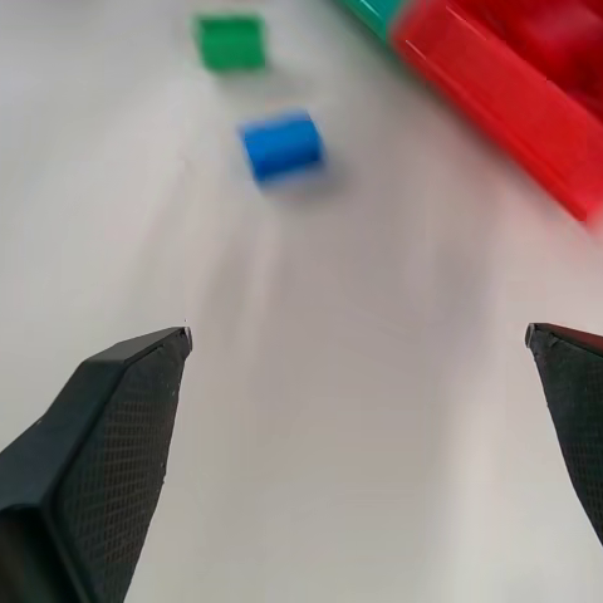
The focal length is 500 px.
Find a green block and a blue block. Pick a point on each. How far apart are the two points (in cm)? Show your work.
Green block: at (229, 40), depth ≈ 23.6 cm
Blue block: at (283, 145), depth ≈ 21.5 cm
Difference across the image ≈ 6.3 cm
Depth difference = 23.6 − 21.5 = 2.1 cm
Total distance = √(difference across the image² + depth difference²) = √(6.3² + 2.1²) = 6.6 cm
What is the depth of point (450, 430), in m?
0.17
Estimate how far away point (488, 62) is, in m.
0.20
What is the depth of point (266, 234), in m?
0.22
